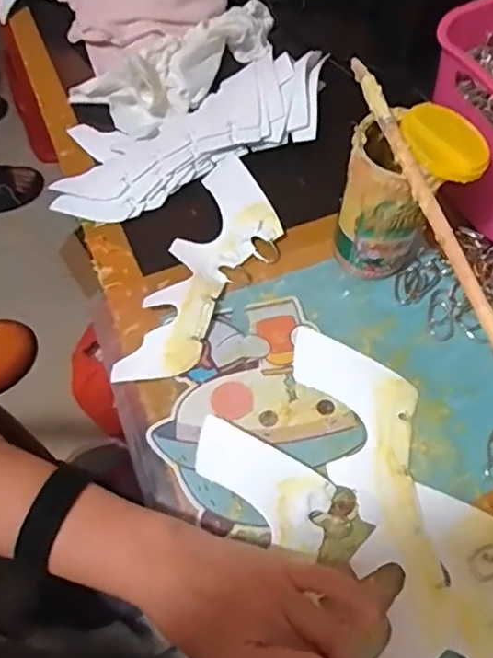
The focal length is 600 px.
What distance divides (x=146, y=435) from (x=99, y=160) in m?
0.263

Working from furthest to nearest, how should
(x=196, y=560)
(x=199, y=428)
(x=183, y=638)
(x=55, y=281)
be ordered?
(x=55, y=281) → (x=199, y=428) → (x=196, y=560) → (x=183, y=638)

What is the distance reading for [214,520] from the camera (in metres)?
0.397

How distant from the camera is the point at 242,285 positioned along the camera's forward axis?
490 millimetres

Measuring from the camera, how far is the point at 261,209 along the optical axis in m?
0.511

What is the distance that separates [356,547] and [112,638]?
24.2 cm

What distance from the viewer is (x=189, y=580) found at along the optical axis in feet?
1.097

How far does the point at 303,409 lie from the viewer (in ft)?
1.426

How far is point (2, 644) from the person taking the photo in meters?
0.464

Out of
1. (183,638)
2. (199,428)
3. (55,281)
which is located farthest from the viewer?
(55,281)

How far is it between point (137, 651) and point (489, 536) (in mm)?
314

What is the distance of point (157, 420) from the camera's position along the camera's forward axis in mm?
432

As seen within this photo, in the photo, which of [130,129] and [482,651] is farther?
[130,129]

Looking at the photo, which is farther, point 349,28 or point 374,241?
point 349,28

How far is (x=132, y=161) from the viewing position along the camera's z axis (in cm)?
54.2

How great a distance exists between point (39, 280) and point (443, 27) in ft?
3.739

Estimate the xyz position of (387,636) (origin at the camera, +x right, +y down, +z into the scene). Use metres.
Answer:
(0.087, 0.190, 0.360)

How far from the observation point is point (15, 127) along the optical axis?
5.231 ft

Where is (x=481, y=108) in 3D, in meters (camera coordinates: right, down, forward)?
(0.191, -0.178, 0.474)

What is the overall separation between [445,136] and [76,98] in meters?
0.360

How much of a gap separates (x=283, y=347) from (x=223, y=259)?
9.4cm

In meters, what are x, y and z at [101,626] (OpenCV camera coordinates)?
(-0.118, 0.243, 0.492)

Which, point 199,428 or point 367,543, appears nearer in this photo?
point 367,543
